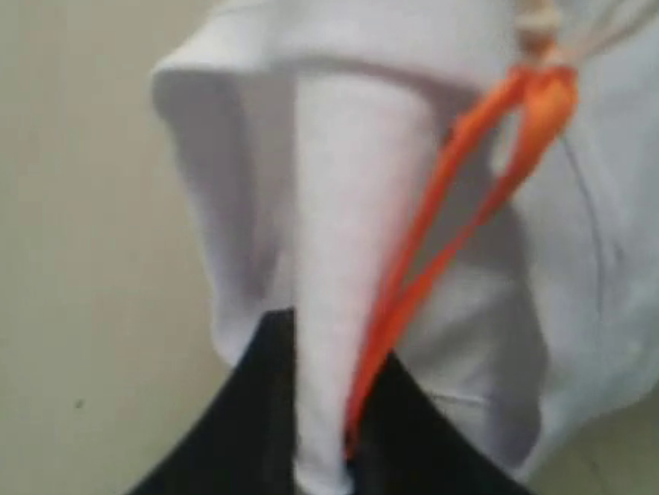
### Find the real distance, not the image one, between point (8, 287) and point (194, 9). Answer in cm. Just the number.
17.8

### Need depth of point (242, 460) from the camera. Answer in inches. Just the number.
3.1

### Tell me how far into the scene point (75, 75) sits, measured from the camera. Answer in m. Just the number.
0.335

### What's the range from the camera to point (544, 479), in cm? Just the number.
30.6

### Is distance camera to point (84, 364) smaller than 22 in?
Yes.

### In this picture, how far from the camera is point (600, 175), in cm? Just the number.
24.7

